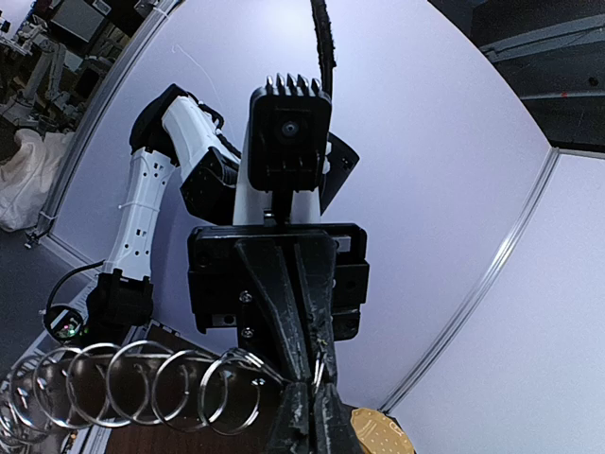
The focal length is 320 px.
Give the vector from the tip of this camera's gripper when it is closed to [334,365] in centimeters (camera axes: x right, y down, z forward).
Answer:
(0.8, -0.5, 1.3)

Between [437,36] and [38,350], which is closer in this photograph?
[38,350]

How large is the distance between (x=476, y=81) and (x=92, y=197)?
92.0cm

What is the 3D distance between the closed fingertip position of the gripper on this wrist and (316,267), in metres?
0.060

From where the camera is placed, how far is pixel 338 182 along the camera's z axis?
0.243 metres

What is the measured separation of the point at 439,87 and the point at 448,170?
7.81 inches

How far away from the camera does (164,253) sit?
620mm

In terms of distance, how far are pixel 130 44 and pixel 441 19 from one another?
68.6cm

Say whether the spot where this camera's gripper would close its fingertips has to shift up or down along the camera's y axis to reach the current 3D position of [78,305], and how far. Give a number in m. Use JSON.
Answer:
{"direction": "down", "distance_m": 0.090}

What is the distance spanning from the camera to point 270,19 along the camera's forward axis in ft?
1.800

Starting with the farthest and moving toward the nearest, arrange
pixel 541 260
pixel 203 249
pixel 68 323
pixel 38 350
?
pixel 541 260, pixel 68 323, pixel 38 350, pixel 203 249

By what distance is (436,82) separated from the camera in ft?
2.124

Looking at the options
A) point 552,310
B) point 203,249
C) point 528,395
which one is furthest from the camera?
point 552,310

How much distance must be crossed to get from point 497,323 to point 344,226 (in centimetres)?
74.8

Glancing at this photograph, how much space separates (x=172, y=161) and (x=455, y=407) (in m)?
0.832

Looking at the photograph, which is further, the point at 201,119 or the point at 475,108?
the point at 475,108

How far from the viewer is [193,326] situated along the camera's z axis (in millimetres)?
668

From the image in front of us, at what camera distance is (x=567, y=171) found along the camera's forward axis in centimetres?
71.2

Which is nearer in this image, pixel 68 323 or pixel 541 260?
pixel 68 323

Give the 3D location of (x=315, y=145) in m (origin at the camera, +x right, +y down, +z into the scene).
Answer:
(0.004, -0.035, 0.140)

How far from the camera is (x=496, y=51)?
2.278 metres

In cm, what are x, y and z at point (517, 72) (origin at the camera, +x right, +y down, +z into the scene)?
(210.4, -151.4, 247.8)

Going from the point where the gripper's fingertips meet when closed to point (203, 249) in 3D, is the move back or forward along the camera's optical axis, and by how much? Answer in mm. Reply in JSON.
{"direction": "forward", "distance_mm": 60}

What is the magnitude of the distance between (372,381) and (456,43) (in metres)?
0.915

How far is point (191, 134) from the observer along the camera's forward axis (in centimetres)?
34.0

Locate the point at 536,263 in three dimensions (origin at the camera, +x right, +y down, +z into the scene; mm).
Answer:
(603, 103, 690)

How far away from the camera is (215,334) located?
2.153 feet
